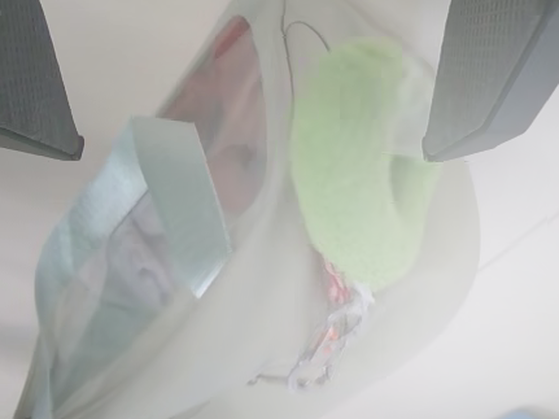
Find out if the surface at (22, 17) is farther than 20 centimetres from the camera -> No.
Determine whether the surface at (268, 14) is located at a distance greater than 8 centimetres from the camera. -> Yes.
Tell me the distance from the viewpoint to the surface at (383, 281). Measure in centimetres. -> About 13.1 centimetres.
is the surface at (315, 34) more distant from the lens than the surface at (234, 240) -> Yes.
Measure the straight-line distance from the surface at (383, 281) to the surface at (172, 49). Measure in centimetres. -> About 15.8 centimetres.
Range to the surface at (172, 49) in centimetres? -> About 23.4 centimetres.
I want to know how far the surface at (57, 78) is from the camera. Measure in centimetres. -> About 9.6 centimetres.
